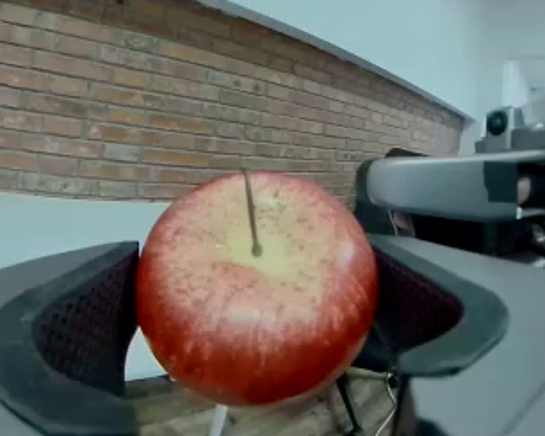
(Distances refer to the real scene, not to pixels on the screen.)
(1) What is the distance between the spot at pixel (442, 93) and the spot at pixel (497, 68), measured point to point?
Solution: 129.1 cm
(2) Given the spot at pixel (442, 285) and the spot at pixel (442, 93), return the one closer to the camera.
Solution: the spot at pixel (442, 285)
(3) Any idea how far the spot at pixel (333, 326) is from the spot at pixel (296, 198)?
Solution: 4.5 cm
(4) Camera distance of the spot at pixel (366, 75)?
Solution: 120.2 cm
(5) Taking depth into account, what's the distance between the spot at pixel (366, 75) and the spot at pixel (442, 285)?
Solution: 141.2 cm
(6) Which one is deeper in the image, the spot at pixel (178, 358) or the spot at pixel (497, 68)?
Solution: the spot at pixel (497, 68)
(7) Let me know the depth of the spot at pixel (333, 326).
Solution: 8.7 cm
